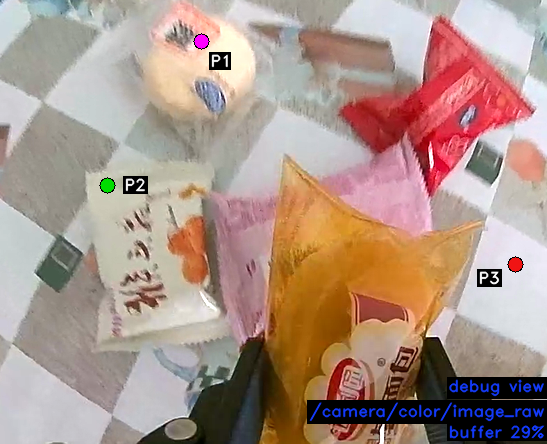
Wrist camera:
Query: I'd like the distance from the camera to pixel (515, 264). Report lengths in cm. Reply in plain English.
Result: Roughly 20.9 centimetres from the viewpoint.
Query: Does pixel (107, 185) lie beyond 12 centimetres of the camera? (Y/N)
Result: Y
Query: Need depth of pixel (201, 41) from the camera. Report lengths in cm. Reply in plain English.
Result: Around 19.3 centimetres.
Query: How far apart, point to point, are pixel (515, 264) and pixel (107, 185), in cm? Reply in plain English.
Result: It comes to 22.0 centimetres.
